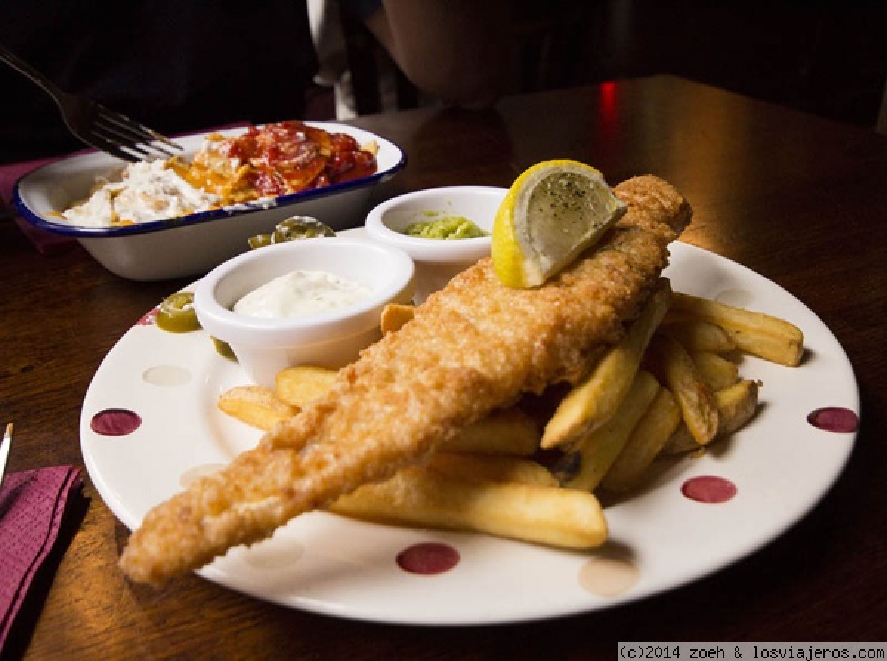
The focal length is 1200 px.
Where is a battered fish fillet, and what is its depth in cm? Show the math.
Pixel: (422, 389)
Opposite edges: (124, 571), (688, 221)
Size in pixels = √((688 − 124)² + (571 − 221)²) = 664 px
Actual size ≈ 22.8 cm
Distance = focal length × actual size / size in pixels = 1200 × 22.8 / 664 = 41.2 cm
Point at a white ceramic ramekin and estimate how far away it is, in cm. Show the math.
Pixel: (315, 329)
Opposite edges: (203, 326), (413, 278)
Size in pixels = √((413 − 203)² + (326 − 278)²) = 215 px
Actual size ≈ 9.2 cm
Distance = focal length × actual size / size in pixels = 1200 × 9.2 / 215 = 51.3 cm
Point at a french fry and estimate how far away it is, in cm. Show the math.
Pixel: (481, 509)
Opposite edges: (333, 503), (605, 521)
Size in pixels = √((605 − 333)² + (521 − 503)²) = 273 px
Actual size ≈ 8.9 cm
Distance = focal length × actual size / size in pixels = 1200 × 8.9 / 273 = 39.1 cm
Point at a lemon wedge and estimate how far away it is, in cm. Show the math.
Pixel: (550, 221)
Opposite edges: (495, 272), (599, 172)
Size in pixels = √((599 − 495)² + (272 − 172)²) = 144 px
Actual size ≈ 5.7 cm
Distance = focal length × actual size / size in pixels = 1200 × 5.7 / 144 = 47.5 cm
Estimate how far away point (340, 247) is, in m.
0.569
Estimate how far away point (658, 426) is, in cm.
43.2
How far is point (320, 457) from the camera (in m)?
0.386
